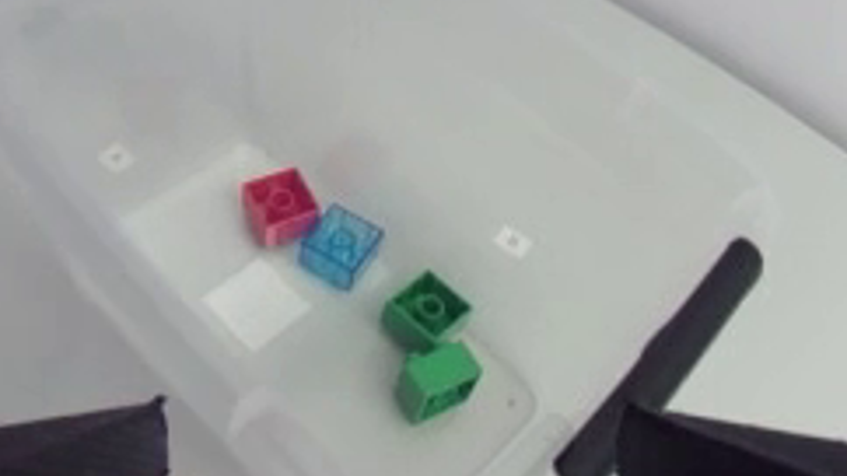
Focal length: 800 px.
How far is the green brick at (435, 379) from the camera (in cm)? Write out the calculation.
True size ≈ 4.0 cm
Endpoints: (396, 399), (474, 360)
Size in pixels = sqrt((474 - 396)^2 + (399 - 360)^2) = 87 px
Depth = focal length * true size / size in pixels = 800 * 4.0 / 87 = 36.8 cm
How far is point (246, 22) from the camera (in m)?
0.404
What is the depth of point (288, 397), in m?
0.371
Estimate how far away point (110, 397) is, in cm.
35.5
